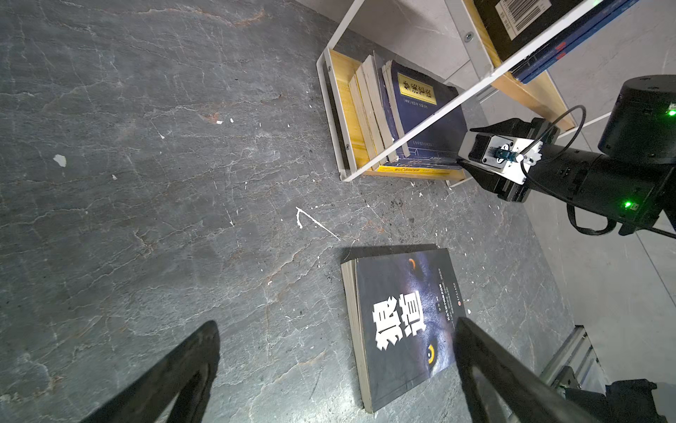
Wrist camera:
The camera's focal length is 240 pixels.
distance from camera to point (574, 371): 21.1 inches.
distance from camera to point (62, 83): 7.9 inches.
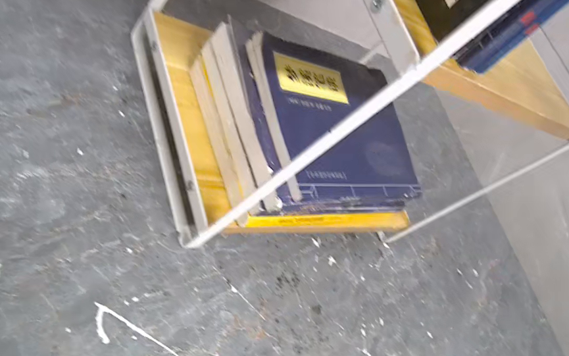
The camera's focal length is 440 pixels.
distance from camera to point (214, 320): 12.3 inches.
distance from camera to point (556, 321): 32.4 inches.
